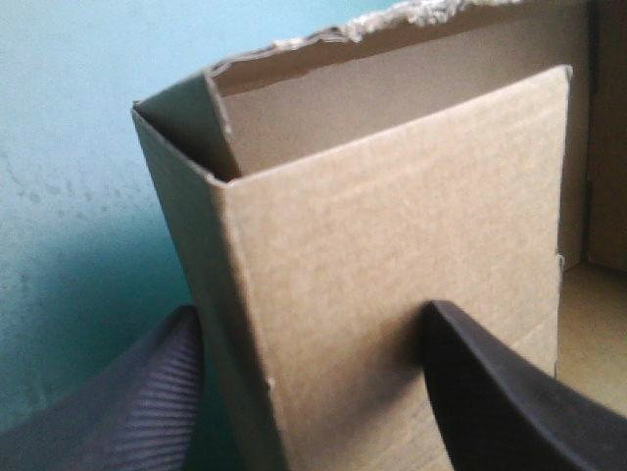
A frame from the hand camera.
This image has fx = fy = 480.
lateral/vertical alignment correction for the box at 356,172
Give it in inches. Right by 0.3 inches; up by 1.8 inches.
